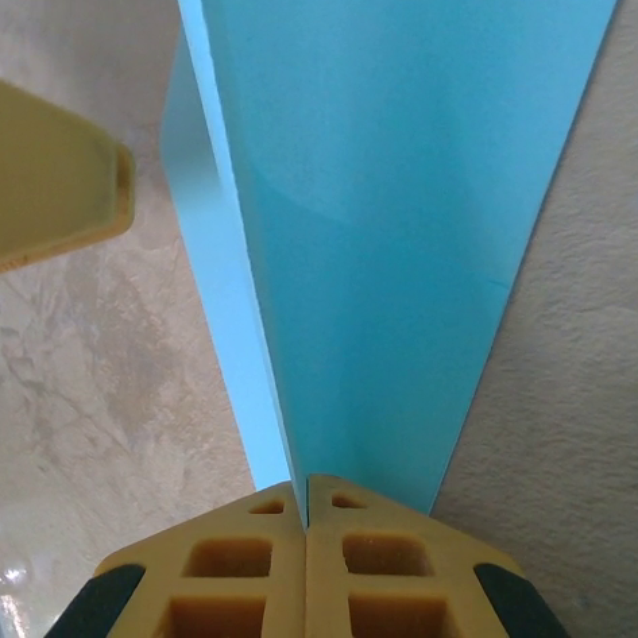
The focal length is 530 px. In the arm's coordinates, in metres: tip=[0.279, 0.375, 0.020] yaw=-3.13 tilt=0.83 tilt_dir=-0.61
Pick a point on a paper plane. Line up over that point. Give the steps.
Paper plane: pixel (391, 234)
Going straight down, the gripper lands at: (342, 489)
Offset right in the image ≈ 0.016 m
Offset up in the image ≈ 0.047 m
Image right, in the arm's axes = (cos(yaw), sin(yaw)) = (cos(-3.13), sin(-3.13)) = (-1.000, -0.012)
Image up, in the arm's axes = (-sin(yaw), cos(yaw)) = (0.012, -1.000)
Move = offset right × image right + offset up × image up = 0.016 × (-1.000, -0.012) + 0.047 × (0.012, -1.000) = (-0.015, -0.047) m
Goal = tip + move = (0.279, 0.375) + (-0.015, -0.047) = (0.264, 0.328) m
Distance to move = √((-0.015)² + (-0.047)²) = 0.049 m
Lined up already (within 0.02 m)? 0.049 ≥ 0.02, so no
